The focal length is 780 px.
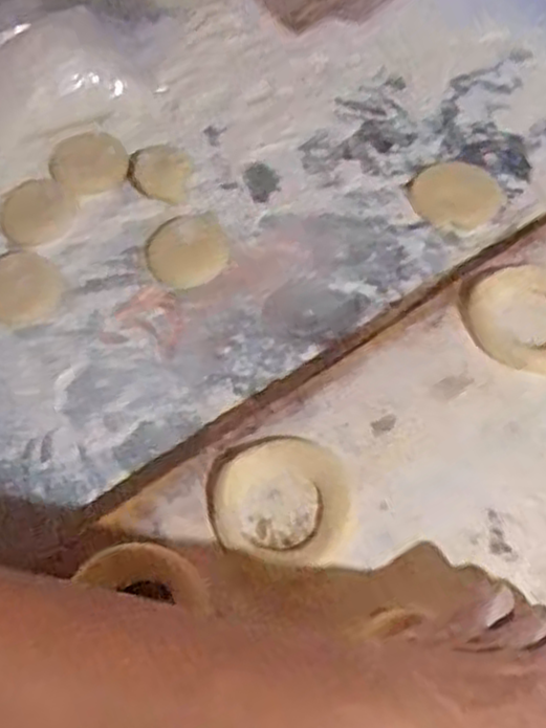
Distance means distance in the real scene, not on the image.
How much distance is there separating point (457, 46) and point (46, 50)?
1.127 feet

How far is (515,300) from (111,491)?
11.13 inches

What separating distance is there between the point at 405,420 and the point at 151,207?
25.2cm

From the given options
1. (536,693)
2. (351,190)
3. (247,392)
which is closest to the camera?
(536,693)

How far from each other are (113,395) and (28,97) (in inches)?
9.92

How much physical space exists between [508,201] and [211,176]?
0.226 m

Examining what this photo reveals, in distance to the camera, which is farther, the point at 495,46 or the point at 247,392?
the point at 495,46

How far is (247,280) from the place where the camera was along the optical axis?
560 mm

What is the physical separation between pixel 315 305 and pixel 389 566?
19.0cm

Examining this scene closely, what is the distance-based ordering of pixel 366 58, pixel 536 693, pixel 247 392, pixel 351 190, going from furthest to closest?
pixel 366 58, pixel 351 190, pixel 247 392, pixel 536 693

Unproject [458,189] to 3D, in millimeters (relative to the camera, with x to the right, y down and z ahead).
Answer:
(141, -133, 582)

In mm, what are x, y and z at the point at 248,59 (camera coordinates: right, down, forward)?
(-21, -259, 641)

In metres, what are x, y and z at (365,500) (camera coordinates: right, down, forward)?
(0.053, 0.078, 0.459)

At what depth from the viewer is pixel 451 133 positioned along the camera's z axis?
61.2 centimetres

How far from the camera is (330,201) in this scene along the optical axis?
0.586 meters

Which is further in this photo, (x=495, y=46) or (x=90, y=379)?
(x=495, y=46)

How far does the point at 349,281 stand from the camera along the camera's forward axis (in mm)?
555

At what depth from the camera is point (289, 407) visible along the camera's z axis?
0.485 m

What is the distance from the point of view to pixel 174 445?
50.9 centimetres

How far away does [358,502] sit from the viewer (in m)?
0.457

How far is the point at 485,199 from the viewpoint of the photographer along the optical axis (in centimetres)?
57.4

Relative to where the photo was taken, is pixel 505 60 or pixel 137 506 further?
pixel 505 60

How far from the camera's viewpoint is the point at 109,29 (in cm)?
62.0
